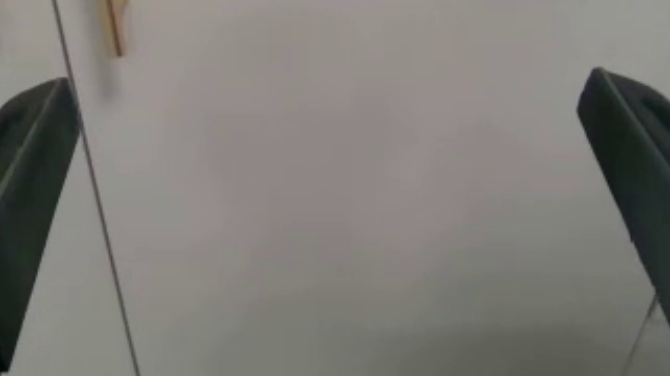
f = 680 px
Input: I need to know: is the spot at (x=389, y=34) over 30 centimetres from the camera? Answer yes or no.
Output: Yes.
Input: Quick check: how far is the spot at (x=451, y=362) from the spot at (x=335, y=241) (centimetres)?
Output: Somewhere around 17.1 centimetres.
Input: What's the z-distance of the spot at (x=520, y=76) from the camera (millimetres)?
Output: Approximately 394 millimetres.
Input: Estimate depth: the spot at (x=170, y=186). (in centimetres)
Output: Around 44.9 centimetres.
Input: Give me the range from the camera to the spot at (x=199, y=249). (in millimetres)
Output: 489 millimetres from the camera.
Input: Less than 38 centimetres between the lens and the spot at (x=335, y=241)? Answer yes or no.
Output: No.
